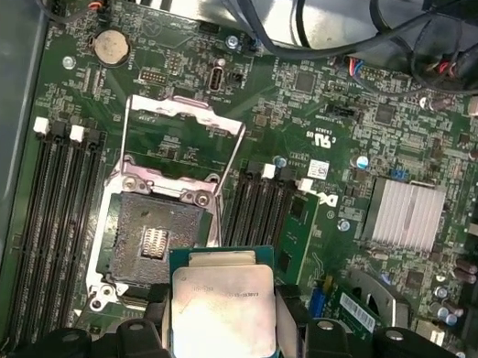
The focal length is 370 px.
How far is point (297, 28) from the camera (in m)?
0.24
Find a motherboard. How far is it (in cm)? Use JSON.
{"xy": [347, 178], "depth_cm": 23.9}
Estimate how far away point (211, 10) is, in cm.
23.6
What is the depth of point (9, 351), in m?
0.22
